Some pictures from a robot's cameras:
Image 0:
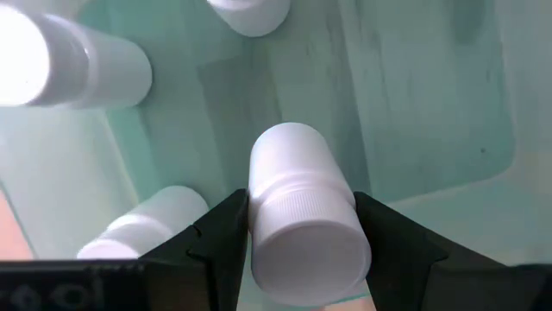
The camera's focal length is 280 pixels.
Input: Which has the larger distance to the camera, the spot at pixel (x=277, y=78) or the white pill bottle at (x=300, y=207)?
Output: spot at pixel (x=277, y=78)
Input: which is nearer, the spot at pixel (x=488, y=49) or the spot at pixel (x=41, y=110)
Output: spot at pixel (x=488, y=49)
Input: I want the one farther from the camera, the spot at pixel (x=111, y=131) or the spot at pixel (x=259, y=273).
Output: spot at pixel (x=111, y=131)
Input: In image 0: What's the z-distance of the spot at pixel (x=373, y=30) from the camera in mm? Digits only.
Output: 153
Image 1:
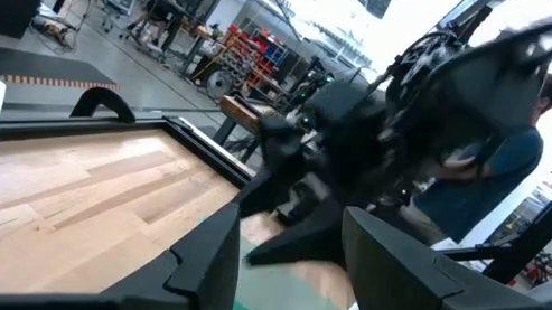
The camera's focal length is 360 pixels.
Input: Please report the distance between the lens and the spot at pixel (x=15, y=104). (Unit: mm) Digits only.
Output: 2240
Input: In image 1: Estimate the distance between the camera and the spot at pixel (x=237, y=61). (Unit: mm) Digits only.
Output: 4754
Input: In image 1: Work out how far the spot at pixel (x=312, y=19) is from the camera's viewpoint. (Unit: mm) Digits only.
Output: 4810
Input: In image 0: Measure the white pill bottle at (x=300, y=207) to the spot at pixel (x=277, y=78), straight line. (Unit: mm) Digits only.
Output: 104
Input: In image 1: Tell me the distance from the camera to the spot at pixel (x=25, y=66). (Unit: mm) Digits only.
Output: 2789
